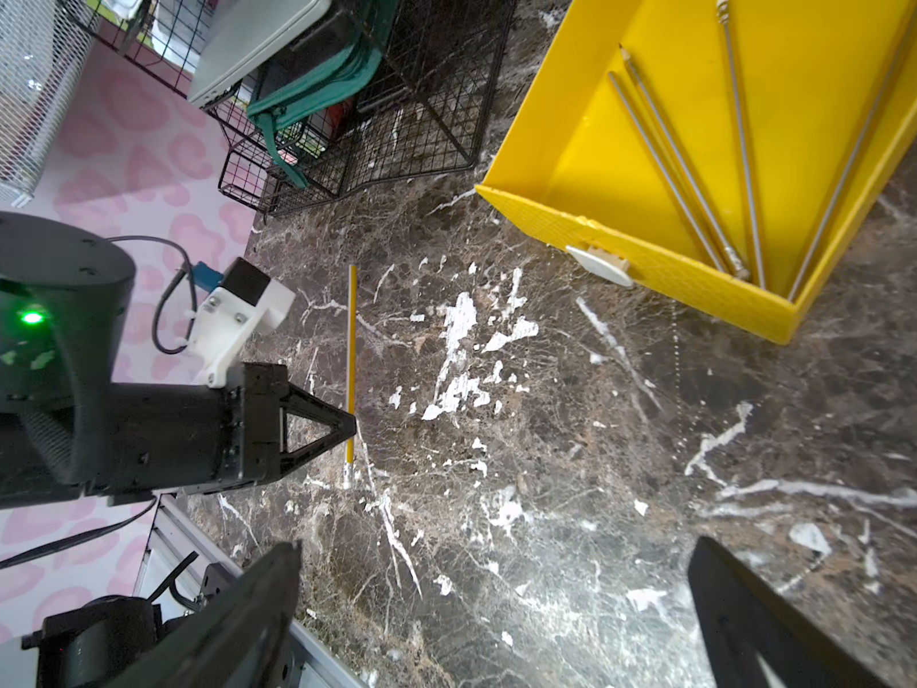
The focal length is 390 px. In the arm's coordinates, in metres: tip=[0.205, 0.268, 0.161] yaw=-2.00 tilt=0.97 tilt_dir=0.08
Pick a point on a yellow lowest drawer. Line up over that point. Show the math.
Yellow lowest drawer: pixel (572, 180)
Spot straight below the gripper: (648, 525)
Gap right in the picture ≈ -0.023 m
Gap up in the picture ≈ 0.218 m
Picture right, in the arm's axes = (cos(yaw), sin(yaw)) = (cos(-2.00), sin(-2.00)) = (-0.416, -0.909)
Picture up, in the arm's axes = (-sin(yaw), cos(yaw)) = (0.909, -0.416)
Move = gap right × picture right + gap up × picture up = -0.023 × (-0.416, -0.909) + 0.218 × (0.909, -0.416) = (0.208, -0.070) m
Goal = tip + move = (0.205, 0.268) + (0.208, -0.070) = (0.413, 0.198) m
Distance to move = √(0.208² + (-0.070)²) = 0.219 m
Lined up before the move (within 0.02 m)? 0.219 ≥ 0.02, so no
